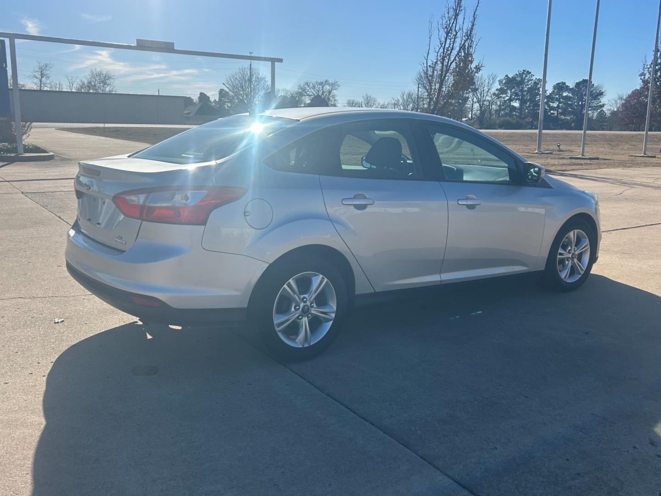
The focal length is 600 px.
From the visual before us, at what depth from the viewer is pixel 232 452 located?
300 cm

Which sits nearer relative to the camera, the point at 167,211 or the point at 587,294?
the point at 167,211

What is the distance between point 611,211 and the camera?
1091cm

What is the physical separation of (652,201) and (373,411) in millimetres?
11013

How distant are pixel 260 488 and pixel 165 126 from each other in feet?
199

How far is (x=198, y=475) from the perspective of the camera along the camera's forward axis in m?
2.80

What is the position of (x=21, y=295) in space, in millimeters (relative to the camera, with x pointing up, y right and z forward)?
(-410, -2689, 5207)

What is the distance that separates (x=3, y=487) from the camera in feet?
8.69

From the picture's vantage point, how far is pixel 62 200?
1034 centimetres

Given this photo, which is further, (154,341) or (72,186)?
(72,186)

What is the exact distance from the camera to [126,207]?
370 cm

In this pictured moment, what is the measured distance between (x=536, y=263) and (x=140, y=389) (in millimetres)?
3637

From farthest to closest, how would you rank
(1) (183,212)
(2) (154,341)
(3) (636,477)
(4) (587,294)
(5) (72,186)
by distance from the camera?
(5) (72,186) → (4) (587,294) → (2) (154,341) → (1) (183,212) → (3) (636,477)

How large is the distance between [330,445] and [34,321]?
281 centimetres

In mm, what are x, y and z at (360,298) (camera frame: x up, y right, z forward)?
(-371, 216, 4367)

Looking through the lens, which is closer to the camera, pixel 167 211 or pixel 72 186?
pixel 167 211

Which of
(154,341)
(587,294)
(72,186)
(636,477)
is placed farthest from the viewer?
(72,186)

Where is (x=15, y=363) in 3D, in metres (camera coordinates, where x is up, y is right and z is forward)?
(-0.75, -2.05, 3.89)

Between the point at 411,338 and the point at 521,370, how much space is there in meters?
0.87

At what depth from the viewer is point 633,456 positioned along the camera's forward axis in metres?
3.05

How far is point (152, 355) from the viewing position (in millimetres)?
4152

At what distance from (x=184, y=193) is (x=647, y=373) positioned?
3.28 m

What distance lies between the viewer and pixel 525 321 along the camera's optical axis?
5047mm
